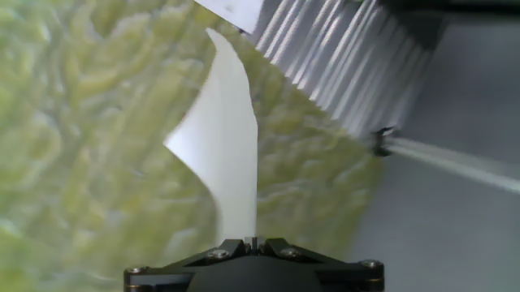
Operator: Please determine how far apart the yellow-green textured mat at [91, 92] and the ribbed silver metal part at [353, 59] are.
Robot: 49.6 cm
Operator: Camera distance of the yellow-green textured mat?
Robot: 45.1 cm
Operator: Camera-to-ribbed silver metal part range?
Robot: 73.6 cm
